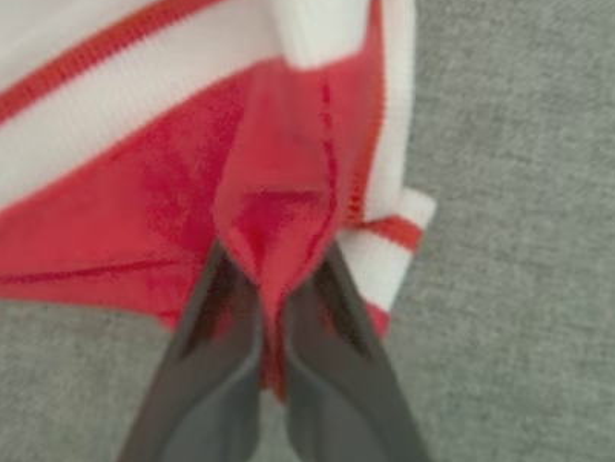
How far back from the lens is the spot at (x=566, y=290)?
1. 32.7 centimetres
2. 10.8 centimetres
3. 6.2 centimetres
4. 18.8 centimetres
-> 2
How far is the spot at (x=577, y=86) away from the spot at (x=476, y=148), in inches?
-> 0.7 inches
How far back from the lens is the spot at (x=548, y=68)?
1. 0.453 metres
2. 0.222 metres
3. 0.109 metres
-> 3
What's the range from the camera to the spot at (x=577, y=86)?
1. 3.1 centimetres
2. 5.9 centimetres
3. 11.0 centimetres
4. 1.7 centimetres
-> 3
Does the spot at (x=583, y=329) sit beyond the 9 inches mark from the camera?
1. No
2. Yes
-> 1
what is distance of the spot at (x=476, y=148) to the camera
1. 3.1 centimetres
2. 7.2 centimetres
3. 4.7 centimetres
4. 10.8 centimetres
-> 4
